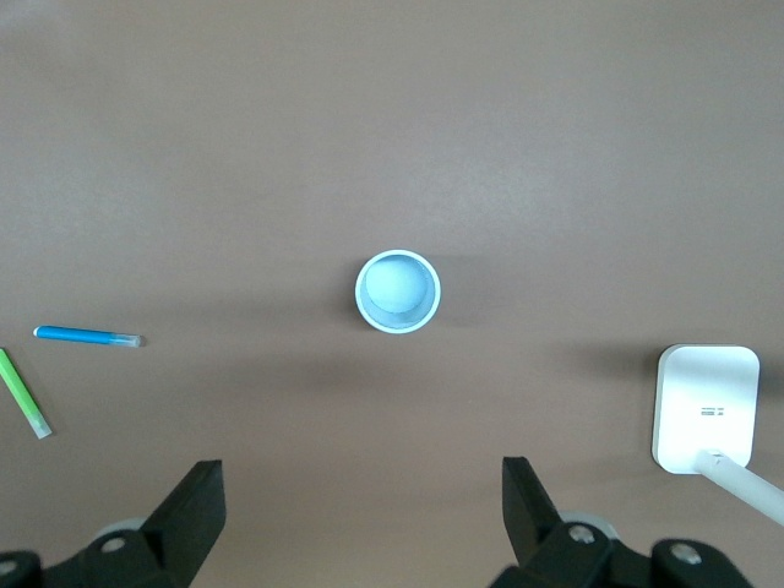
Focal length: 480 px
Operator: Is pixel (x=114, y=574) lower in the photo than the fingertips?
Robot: yes
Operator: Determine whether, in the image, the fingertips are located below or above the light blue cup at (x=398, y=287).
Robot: below
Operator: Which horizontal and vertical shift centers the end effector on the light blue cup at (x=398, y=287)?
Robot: right: 0.8 inches, up: 0.8 inches
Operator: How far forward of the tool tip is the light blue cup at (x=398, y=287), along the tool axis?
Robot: 16.9 inches
